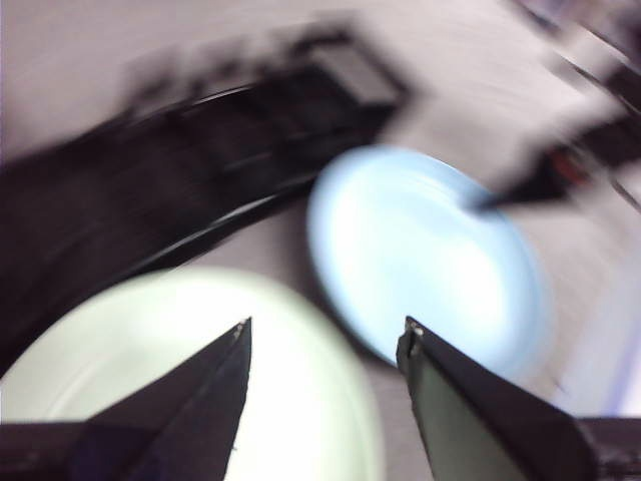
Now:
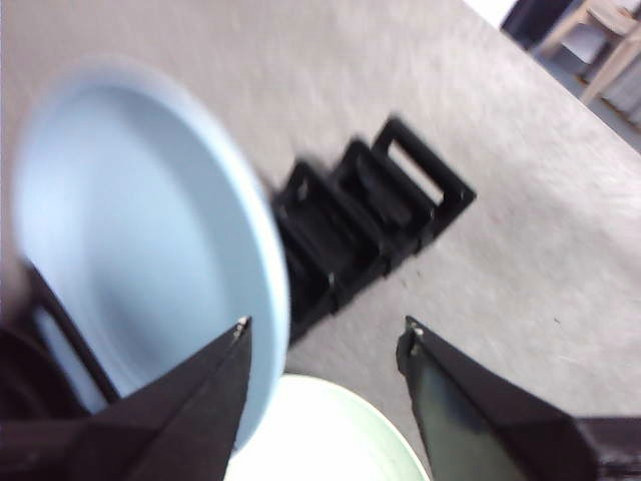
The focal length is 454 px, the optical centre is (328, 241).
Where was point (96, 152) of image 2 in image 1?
out of view
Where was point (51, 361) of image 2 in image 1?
out of view
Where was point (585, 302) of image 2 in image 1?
[543, 218]
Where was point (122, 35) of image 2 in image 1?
out of view
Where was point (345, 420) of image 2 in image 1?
[282, 323]
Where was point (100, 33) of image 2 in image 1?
out of view
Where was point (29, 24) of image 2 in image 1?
out of view
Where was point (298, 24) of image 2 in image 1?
out of view
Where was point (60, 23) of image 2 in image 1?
out of view
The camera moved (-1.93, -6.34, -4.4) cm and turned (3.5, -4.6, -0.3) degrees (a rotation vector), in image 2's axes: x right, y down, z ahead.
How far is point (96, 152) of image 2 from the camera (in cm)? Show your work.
Same point in image 1: out of view, so can't triangulate
Depth ≈ 25.7 cm
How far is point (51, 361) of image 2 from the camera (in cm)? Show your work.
Same point in image 1: out of view, so can't triangulate
Depth ≈ 29.4 cm
